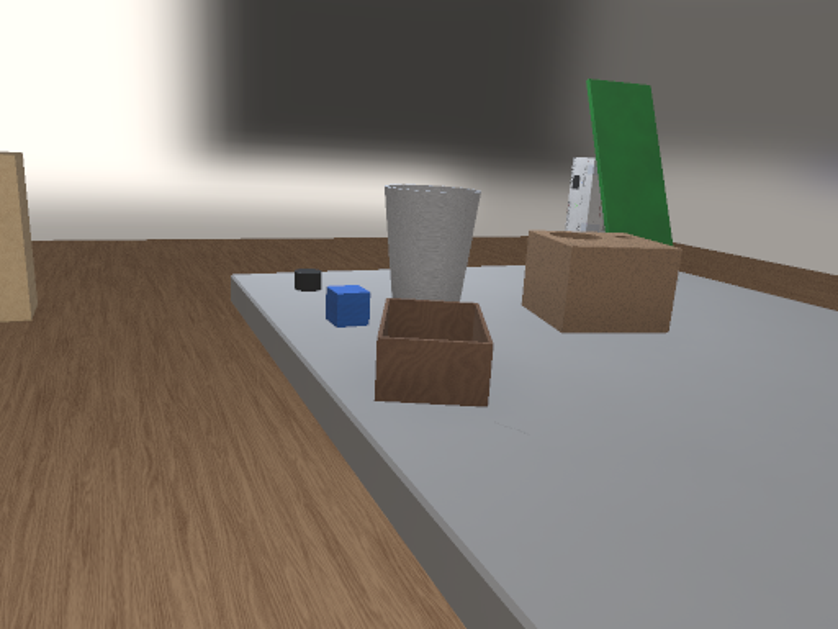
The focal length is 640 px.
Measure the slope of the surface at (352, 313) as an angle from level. 90°
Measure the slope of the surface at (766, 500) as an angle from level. 0°
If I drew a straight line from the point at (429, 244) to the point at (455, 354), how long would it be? 16.6 centimetres
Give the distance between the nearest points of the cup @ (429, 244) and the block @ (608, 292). 6.2 centimetres
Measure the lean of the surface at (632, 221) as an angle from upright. 24°
